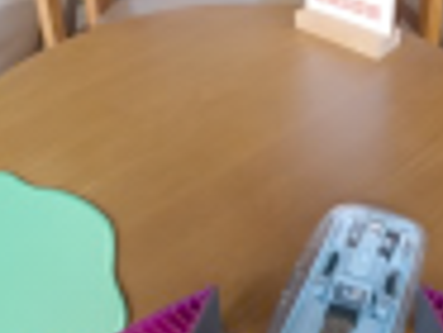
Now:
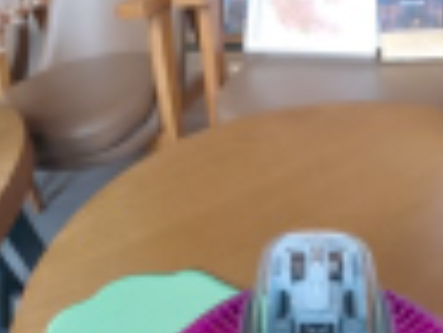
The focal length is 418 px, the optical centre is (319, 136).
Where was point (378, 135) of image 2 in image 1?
[216, 32]
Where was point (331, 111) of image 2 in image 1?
[174, 16]
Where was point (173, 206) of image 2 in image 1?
[4, 117]
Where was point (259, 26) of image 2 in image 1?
out of view
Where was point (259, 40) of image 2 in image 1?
out of view
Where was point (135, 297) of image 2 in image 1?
out of view
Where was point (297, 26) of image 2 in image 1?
out of view
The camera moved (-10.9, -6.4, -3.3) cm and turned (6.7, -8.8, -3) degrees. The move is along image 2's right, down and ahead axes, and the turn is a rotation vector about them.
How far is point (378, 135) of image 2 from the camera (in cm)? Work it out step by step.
Same point in image 1: (216, 32)
Lens distortion: too large to triangulate
Depth ≈ 49.2 cm
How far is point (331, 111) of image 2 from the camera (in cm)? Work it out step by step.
Same point in image 1: (174, 16)
Lens distortion: too large to triangulate
Depth ≈ 54.1 cm
